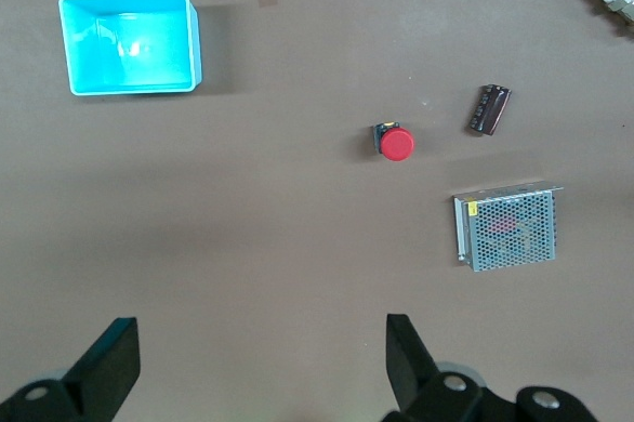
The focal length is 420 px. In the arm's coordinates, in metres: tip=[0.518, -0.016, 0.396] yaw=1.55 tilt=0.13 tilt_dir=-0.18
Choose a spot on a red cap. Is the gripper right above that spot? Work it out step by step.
Red cap: at (397, 145)
Spot straight below the gripper: (289, 148)
Gap right in the picture: about 0.128 m
Gap up in the picture: about 0.014 m
Picture right, in the arm's axes = (cos(yaw), sin(yaw)) = (cos(1.55), sin(1.55)) = (0.021, 1.000)
Picture up, in the arm's axes = (-sin(yaw), cos(yaw)) = (-1.000, 0.021)
Move = gap right * picture right + gap up * picture up = 0.128 * (0.021, 1.000) + 0.014 * (-1.000, 0.021) = (-0.011, 0.128) m
Goal = tip + move = (0.518, -0.016) + (-0.011, 0.128) = (0.507, 0.112) m
Length of the move = sqrt((-0.011)^2 + 0.128^2) = 0.128 m
Lined up (within 0.02 m)? 0.128 >= 0.02, so no
